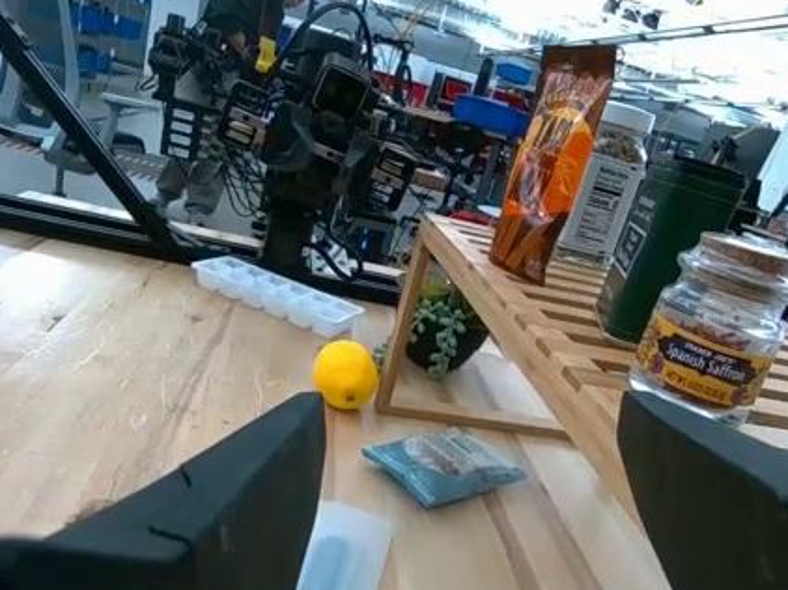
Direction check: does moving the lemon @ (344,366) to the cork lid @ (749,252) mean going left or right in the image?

right

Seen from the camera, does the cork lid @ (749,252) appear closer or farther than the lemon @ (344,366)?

closer

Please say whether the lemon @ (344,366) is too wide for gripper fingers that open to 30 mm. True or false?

true

